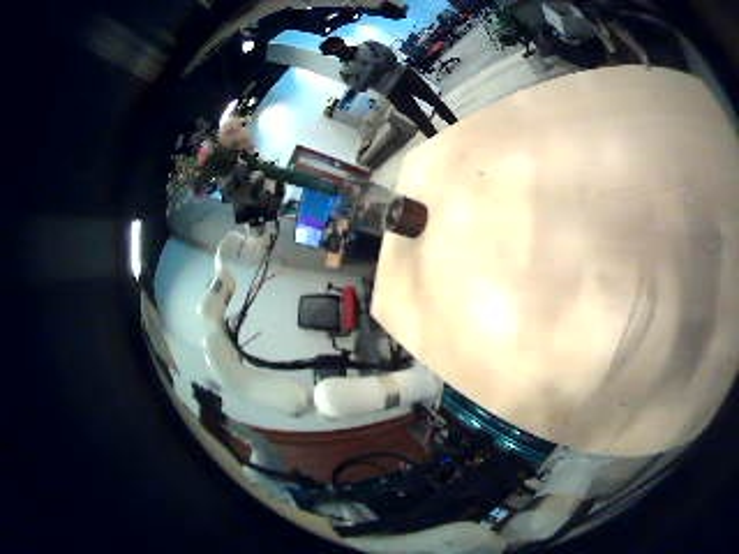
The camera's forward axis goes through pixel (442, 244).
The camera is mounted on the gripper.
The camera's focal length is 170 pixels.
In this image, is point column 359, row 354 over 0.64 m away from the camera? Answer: Yep.
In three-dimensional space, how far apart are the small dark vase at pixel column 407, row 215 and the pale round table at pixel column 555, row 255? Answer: About 0.370 m apart.
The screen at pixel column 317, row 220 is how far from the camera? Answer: That's 1.653 m.
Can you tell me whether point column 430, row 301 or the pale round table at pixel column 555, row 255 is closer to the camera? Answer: The closer one is the pale round table at pixel column 555, row 255.
